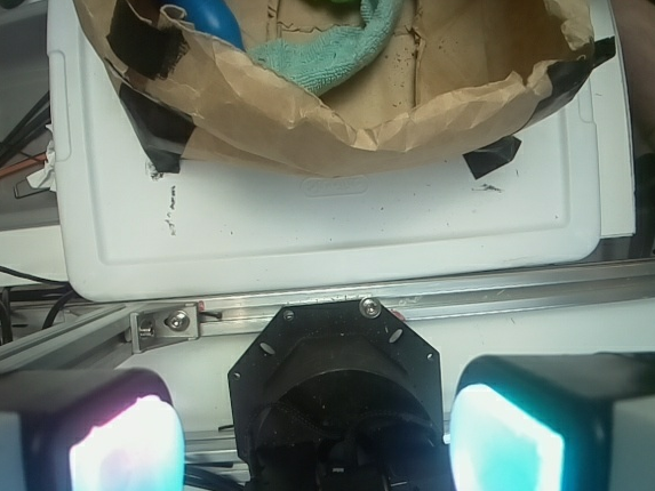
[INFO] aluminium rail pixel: (472,296)
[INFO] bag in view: Yep.
